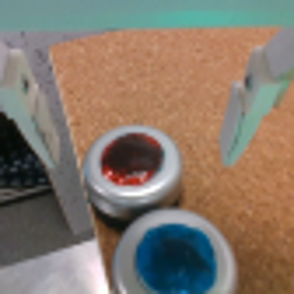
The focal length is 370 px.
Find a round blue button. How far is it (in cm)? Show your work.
Position in the image: (176, 257)
Edge pixels: (138, 259), (215, 259)
Size in the image = 215 - 138 = 77 px
Physical size ≈ 4.0 cm
Depth = focal length · physical size / size in the image = 370 · 4.0 / 77 = 19.2 cm
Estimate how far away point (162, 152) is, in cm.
23.8
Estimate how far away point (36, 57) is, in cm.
102.6
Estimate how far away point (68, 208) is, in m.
1.486
